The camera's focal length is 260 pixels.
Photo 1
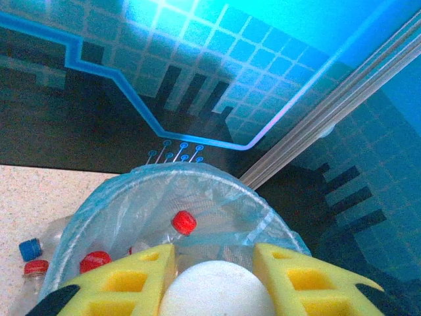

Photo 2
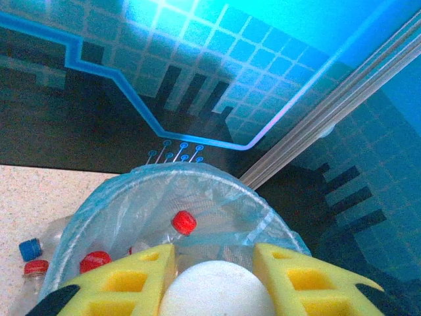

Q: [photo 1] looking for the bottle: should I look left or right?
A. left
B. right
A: A
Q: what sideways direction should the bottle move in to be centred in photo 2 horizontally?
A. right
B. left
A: A
